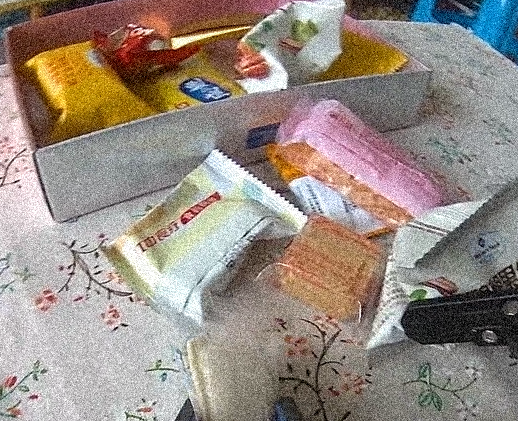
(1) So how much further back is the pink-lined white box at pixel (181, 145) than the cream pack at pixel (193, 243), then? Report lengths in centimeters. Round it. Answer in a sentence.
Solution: The pink-lined white box at pixel (181, 145) is more remote from the camera than the cream pack at pixel (193, 243) by 3 centimetres.
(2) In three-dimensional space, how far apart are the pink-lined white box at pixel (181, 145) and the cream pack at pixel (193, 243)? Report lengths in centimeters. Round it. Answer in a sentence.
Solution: In the real scene, the pink-lined white box at pixel (181, 145) and the cream pack at pixel (193, 243) are separated by 6 centimetres, point to point.
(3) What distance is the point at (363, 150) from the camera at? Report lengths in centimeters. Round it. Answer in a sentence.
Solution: In this image, the depth of the point at (363, 150) is roughly 21 centimetres.
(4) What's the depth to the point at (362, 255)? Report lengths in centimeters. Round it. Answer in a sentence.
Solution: The photo places the point at (362, 255) at a depth of 20 centimetres.
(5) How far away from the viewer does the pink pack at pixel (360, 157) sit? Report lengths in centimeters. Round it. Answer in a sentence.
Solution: The pink pack at pixel (360, 157) is at a depth of 21 centimetres.
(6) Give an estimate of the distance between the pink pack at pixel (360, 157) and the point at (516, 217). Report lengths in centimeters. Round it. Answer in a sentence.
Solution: The distance from the pink pack at pixel (360, 157) to the point at (516, 217) is 8 centimetres.
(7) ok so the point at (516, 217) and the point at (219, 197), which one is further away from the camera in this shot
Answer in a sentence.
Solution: In this photo, of the point at (516, 217) and the point at (219, 197), the more distant one is the point at (219, 197).
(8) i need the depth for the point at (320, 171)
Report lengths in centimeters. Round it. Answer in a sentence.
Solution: From where the picture was taken, the point at (320, 171) is about 22 centimetres away.
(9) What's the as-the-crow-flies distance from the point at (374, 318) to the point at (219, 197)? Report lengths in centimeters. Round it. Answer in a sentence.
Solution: The distance from the point at (374, 318) to the point at (219, 197) is 9 centimetres.
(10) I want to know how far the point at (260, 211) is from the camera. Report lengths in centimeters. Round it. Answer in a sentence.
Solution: The point at (260, 211) appears at a camera distance of 22 centimetres.
